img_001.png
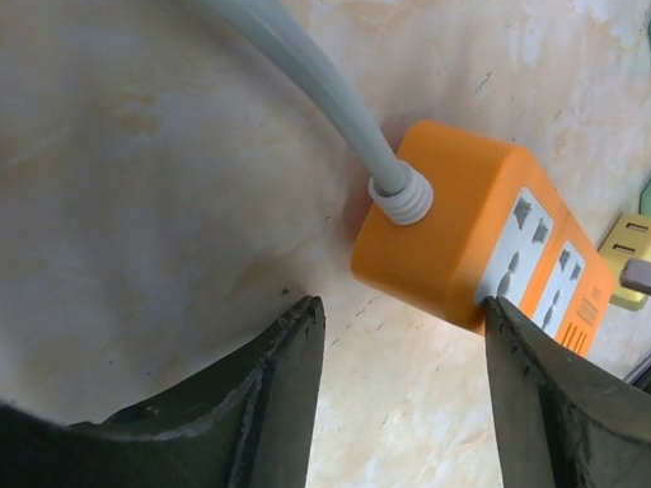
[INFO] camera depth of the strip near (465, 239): 12.9 cm
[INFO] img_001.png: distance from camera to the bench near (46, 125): 9.8 cm
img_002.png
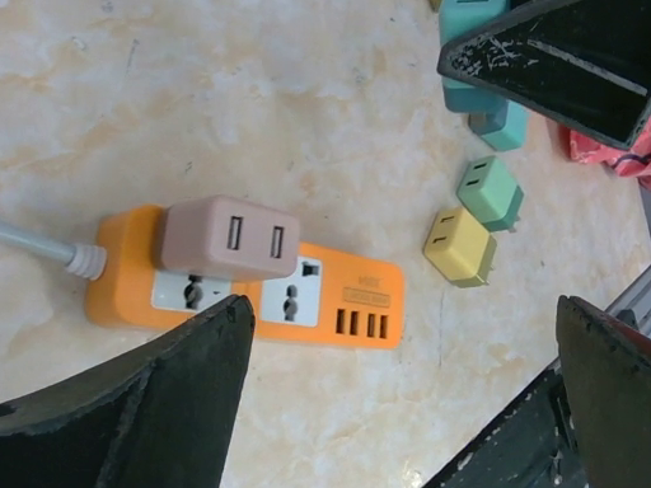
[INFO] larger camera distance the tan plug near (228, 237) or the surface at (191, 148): the surface at (191, 148)
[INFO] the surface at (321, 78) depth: 33.5 cm
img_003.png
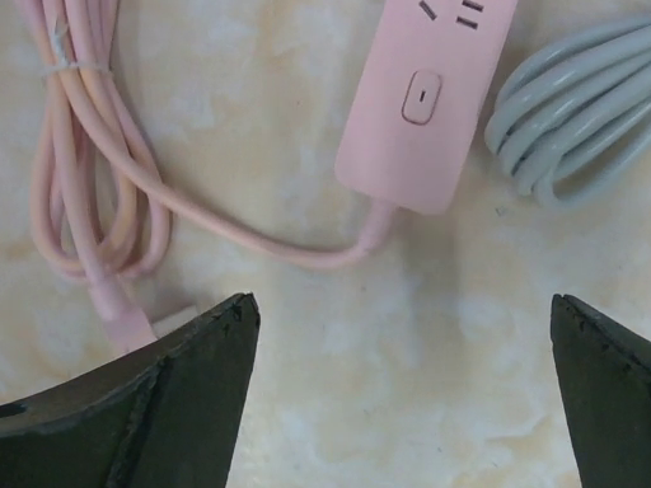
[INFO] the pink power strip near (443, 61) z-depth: 18.6 cm
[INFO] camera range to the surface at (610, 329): 10.9 cm
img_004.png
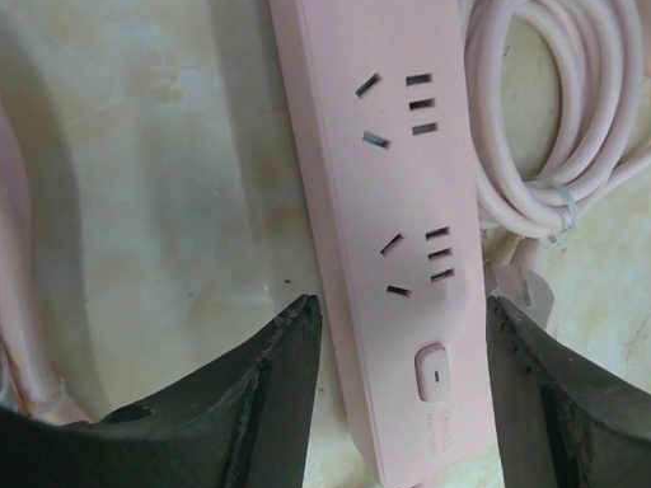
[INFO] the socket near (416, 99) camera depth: 13.9 cm
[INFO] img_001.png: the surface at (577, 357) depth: 9.5 cm
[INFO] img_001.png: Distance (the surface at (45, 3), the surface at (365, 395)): 14.2 cm
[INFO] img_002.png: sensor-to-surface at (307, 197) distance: 31.9 cm
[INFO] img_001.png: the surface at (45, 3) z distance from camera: 9.3 cm
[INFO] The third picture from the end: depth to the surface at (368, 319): 29.7 cm
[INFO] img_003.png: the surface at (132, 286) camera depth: 25.2 cm
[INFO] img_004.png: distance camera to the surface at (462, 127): 14.6 cm
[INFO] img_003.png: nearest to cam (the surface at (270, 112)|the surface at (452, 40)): the surface at (452, 40)
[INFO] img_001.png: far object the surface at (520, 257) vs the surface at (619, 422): the surface at (520, 257)
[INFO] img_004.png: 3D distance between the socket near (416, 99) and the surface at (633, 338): 20.5 cm
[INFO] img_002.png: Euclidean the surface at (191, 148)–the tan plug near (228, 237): 9.5 cm
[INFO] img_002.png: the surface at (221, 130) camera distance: 29.0 cm
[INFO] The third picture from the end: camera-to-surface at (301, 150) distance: 32.0 cm
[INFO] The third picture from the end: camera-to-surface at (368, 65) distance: 36.2 cm
